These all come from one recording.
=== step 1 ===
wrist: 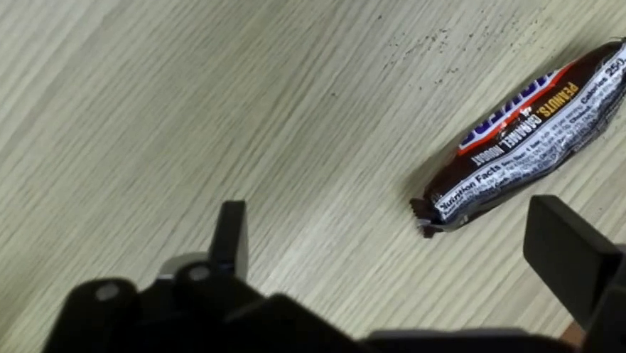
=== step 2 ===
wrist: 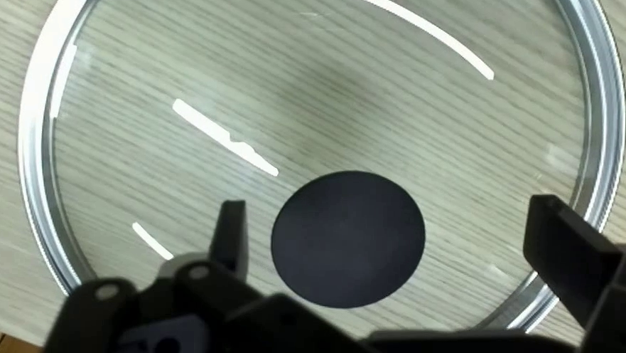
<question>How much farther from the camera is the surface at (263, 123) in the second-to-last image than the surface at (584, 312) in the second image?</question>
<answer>11.6 cm.</answer>
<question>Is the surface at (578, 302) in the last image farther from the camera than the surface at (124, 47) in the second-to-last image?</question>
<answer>No.</answer>
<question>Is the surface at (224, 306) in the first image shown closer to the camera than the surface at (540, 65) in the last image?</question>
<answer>Yes.</answer>
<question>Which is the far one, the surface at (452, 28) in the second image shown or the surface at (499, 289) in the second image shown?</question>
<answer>The surface at (499, 289) in the second image shown.</answer>
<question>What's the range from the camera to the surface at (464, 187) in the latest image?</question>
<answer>26.4 cm.</answer>
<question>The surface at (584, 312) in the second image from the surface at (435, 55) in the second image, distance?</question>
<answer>13.7 cm.</answer>
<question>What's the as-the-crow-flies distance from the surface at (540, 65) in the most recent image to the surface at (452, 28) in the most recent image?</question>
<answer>4.6 cm.</answer>
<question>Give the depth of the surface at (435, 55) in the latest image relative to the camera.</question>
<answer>23.7 cm.</answer>
